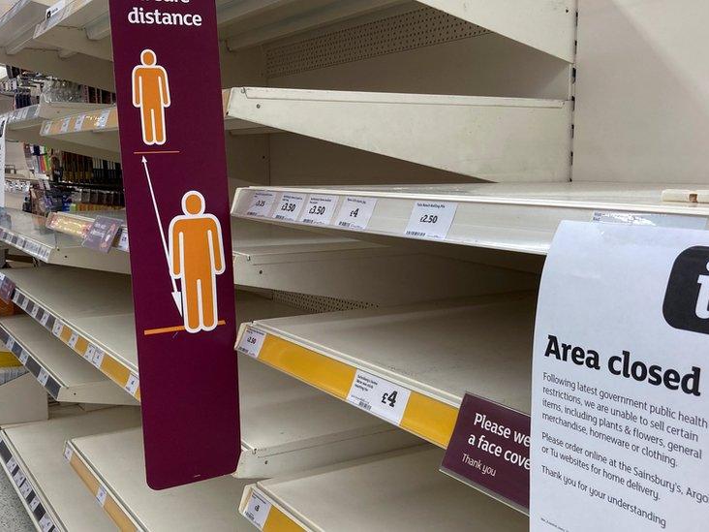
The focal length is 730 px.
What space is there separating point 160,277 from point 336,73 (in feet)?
3.35

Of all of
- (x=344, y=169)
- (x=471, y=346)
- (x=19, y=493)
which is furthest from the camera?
(x=19, y=493)

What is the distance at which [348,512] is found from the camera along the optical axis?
1.18 meters

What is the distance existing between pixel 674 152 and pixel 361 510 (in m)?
0.82

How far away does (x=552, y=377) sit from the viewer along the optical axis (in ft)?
2.07

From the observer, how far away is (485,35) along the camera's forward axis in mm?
1561

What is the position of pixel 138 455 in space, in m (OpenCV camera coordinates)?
(-0.61, 0.54, 2.08)

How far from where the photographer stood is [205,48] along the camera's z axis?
1.24m

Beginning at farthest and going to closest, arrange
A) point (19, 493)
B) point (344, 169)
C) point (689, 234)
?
point (19, 493) → point (344, 169) → point (689, 234)

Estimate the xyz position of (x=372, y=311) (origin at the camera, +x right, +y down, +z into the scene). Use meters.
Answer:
(0.03, 0.09, 1.41)

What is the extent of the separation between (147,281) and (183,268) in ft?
0.21

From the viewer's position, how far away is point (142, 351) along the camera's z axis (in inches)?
49.5

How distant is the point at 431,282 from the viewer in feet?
5.11

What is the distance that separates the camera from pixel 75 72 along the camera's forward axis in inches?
96.3

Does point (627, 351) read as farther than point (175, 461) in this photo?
No

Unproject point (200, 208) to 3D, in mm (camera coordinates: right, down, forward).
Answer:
(-267, -99, 1261)

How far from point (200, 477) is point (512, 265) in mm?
784

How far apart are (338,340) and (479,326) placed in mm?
262

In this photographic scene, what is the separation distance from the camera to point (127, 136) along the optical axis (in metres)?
1.20

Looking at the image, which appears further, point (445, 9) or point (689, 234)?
point (445, 9)

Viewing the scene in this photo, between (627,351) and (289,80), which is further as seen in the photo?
(289,80)

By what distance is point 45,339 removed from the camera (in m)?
2.87

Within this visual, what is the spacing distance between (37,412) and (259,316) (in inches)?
61.9
